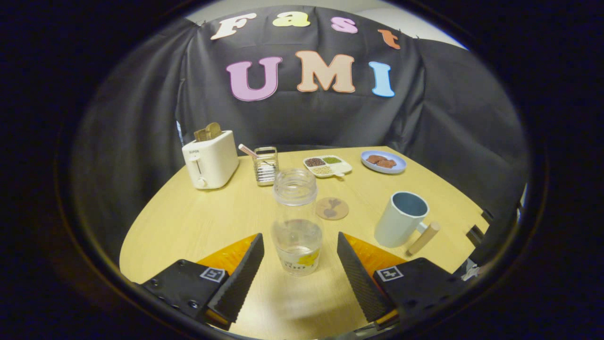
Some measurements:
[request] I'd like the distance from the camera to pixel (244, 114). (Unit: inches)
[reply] 28.1 in
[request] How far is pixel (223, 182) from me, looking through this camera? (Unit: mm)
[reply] 430 mm
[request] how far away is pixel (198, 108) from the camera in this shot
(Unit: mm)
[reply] 631 mm
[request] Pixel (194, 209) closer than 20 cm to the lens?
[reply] no
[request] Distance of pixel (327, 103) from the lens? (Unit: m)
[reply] 0.745 m
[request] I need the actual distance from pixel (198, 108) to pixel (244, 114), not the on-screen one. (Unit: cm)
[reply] 29.7 cm
